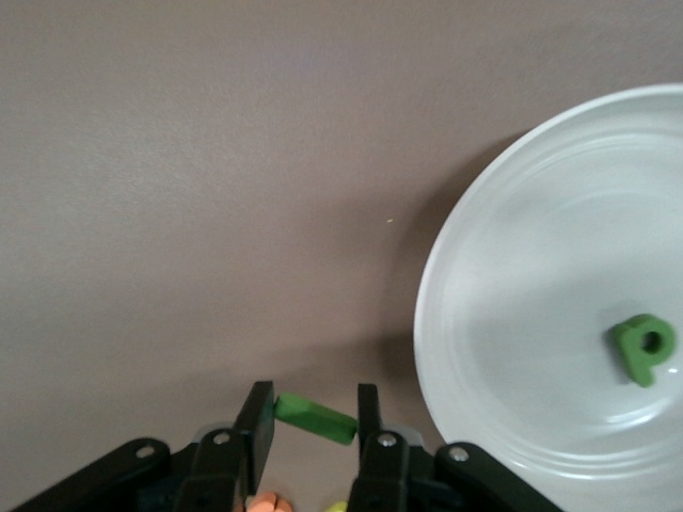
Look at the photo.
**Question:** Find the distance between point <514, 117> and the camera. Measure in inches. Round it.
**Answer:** 7 in

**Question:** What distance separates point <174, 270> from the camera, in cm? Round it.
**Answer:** 20 cm

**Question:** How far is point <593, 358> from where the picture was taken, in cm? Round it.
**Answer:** 20 cm

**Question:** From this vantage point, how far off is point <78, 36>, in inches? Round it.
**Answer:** 7 in

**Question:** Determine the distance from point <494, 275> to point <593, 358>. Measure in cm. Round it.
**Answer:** 7 cm

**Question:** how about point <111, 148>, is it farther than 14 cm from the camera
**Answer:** yes

